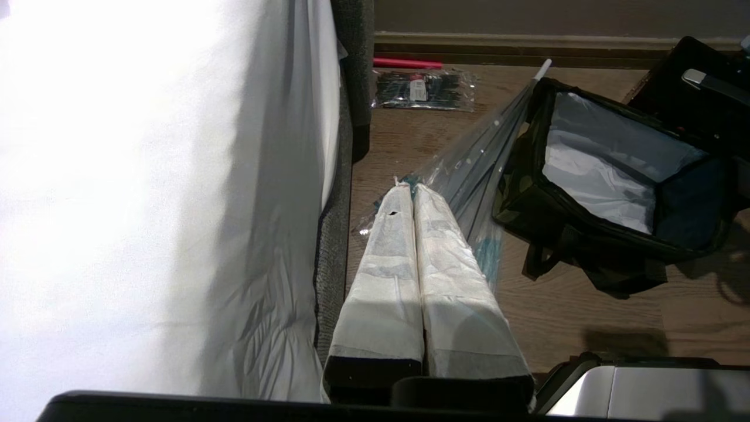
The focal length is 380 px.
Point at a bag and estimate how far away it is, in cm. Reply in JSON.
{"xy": [616, 188], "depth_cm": 74.6}
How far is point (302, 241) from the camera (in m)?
0.286
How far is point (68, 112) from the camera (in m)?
0.169
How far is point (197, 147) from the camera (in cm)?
17.5
